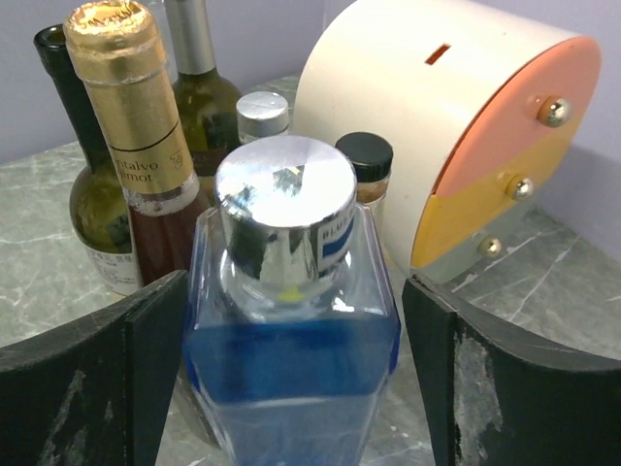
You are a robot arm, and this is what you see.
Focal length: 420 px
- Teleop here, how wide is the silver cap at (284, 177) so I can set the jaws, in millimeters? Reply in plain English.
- The span of the silver cap at (284, 177) from edge to edge is 32 mm.
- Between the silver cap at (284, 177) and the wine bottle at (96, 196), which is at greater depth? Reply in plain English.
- Between the wine bottle at (96, 196) and the silver cap at (284, 177), the one that lies farther from the camera is the wine bottle.
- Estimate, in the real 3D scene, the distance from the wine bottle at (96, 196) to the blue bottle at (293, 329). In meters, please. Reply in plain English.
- The blue bottle at (293, 329) lies at a distance from the wine bottle at (96, 196) of about 0.190 m.
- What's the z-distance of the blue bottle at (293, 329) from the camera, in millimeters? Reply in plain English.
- The blue bottle at (293, 329) lies at roughly 113 mm from the camera.
